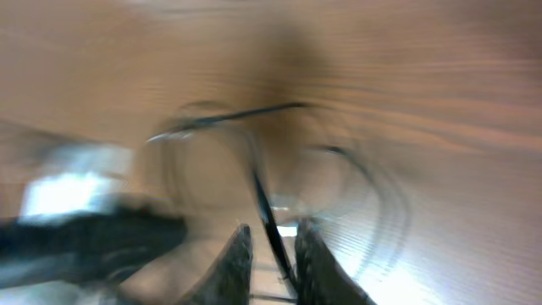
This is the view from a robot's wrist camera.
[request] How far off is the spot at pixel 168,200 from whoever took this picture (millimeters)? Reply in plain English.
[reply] The depth of the spot at pixel 168,200 is 553 mm.
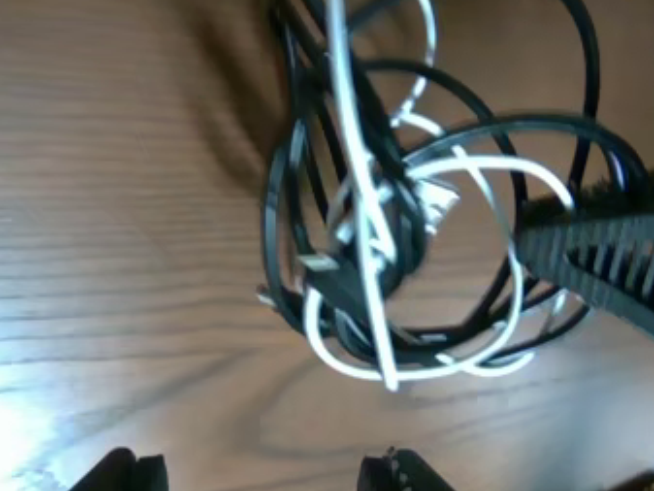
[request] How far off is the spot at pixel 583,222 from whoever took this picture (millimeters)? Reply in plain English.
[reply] The depth of the spot at pixel 583,222 is 196 mm.
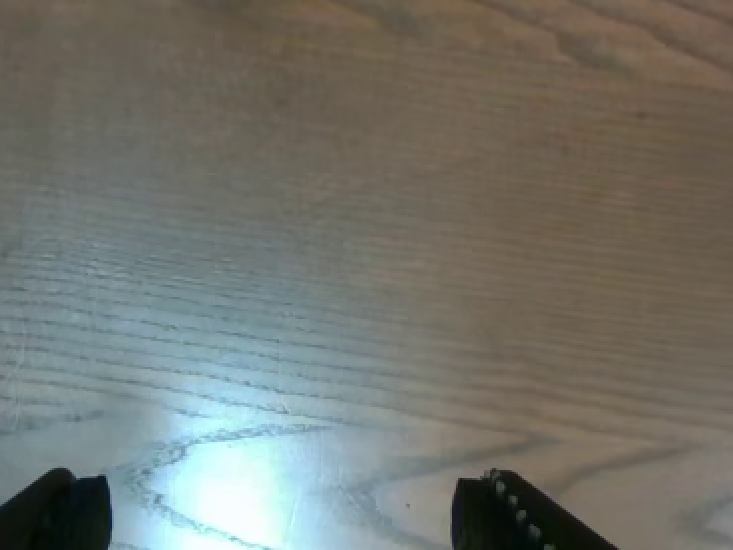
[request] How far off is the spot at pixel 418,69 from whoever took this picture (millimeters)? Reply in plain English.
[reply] The depth of the spot at pixel 418,69 is 283 mm.
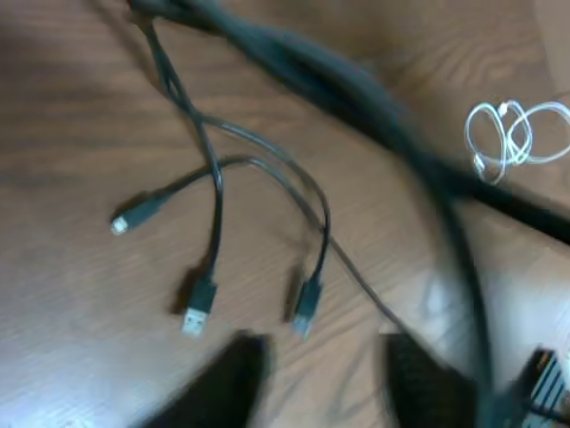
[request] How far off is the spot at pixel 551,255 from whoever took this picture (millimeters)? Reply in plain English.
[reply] The depth of the spot at pixel 551,255 is 579 mm.
